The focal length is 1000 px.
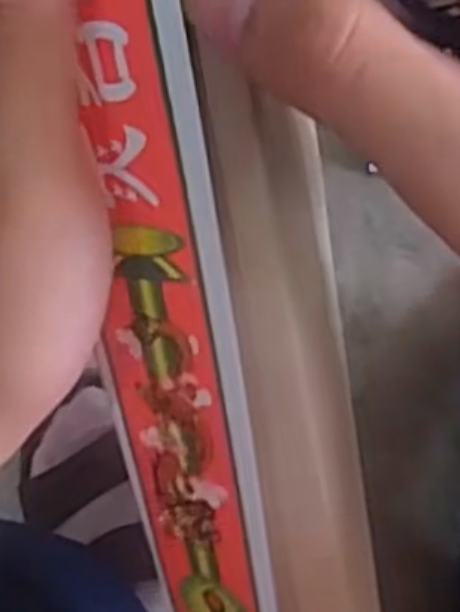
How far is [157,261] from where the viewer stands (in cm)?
21.0

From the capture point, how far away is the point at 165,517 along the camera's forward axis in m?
0.253

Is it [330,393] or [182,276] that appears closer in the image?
[182,276]

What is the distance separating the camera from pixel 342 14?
6.10 inches

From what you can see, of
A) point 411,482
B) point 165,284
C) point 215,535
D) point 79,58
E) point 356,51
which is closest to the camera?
point 356,51

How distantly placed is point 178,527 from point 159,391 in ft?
0.136

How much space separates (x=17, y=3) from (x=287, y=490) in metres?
0.129

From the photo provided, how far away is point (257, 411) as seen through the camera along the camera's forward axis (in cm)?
22.9

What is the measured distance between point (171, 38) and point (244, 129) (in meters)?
0.024

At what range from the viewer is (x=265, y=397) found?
0.228 metres

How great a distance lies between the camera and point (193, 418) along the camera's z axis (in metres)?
0.229

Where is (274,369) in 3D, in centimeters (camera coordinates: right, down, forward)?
(1.0, 1.4, 22.4)

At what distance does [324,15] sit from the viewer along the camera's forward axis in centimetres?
15.5

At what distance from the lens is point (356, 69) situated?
6.10 inches

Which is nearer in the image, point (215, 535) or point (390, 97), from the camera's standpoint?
point (390, 97)

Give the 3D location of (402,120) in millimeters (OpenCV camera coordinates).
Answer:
(27, -29, 156)

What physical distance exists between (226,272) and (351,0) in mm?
68

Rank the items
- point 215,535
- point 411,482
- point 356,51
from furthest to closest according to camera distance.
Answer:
point 411,482 → point 215,535 → point 356,51

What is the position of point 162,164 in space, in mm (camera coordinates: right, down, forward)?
(-14, -28, 198)

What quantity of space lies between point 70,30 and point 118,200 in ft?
0.127

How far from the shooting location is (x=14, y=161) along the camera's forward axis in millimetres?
182

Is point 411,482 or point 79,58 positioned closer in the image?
point 79,58

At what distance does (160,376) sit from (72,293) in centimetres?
3.7
